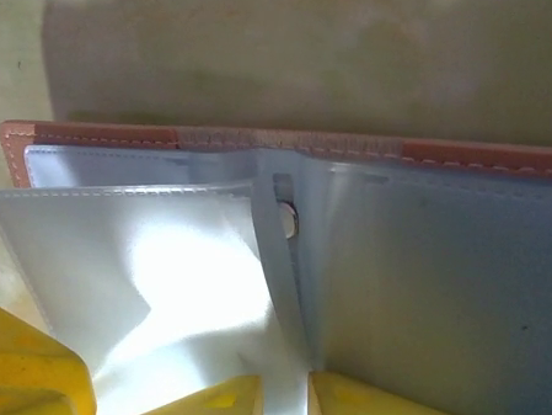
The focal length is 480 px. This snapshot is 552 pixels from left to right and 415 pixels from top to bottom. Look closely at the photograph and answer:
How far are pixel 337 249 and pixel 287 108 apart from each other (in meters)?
0.025

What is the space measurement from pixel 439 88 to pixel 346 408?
0.050 m

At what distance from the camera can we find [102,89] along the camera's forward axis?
0.107 meters

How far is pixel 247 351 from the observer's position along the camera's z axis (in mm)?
93

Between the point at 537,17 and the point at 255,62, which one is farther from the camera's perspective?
the point at 255,62

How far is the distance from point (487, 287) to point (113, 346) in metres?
0.078

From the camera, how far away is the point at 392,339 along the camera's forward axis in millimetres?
80

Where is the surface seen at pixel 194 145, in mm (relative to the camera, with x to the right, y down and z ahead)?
(-16, -12, 92)

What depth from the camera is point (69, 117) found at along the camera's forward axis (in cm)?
11.8

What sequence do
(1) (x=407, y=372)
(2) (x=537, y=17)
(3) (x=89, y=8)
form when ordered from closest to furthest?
1. (2) (x=537, y=17)
2. (1) (x=407, y=372)
3. (3) (x=89, y=8)

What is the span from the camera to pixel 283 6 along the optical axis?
76 mm

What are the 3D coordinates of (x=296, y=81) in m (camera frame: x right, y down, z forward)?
(0.003, -0.021, 0.079)

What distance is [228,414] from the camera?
0.242 ft

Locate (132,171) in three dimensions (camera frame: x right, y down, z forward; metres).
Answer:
(-0.030, -0.007, 0.100)

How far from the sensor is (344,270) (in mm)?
81

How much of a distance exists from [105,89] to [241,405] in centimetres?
7.3

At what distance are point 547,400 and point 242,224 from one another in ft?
0.173

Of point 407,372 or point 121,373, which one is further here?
point 121,373

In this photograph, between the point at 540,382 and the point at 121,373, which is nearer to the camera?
the point at 540,382

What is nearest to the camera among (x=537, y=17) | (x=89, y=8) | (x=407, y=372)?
(x=537, y=17)

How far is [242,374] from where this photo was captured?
3.77 inches

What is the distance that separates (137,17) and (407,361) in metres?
0.082

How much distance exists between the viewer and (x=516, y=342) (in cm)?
6.8
